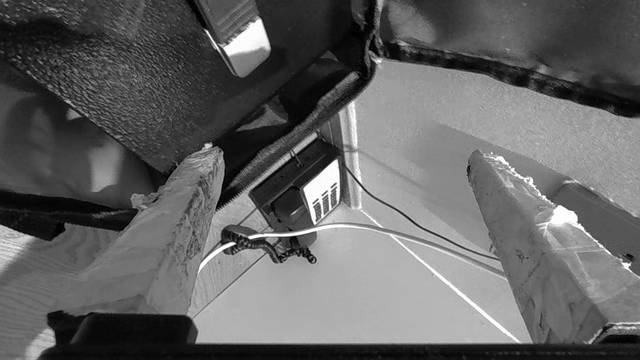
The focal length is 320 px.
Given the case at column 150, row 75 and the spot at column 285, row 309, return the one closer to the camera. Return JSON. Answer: {"result": "case at column 150, row 75"}
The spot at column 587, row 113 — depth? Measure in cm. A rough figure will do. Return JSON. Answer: {"result_cm": 23}
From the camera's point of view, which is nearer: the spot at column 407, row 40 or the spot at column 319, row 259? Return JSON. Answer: {"result": "spot at column 407, row 40"}
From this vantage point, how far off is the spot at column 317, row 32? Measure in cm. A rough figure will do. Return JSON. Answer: {"result_cm": 23}
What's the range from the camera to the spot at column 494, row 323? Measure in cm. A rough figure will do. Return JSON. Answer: {"result_cm": 58}
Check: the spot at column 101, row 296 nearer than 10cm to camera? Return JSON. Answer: {"result": true}
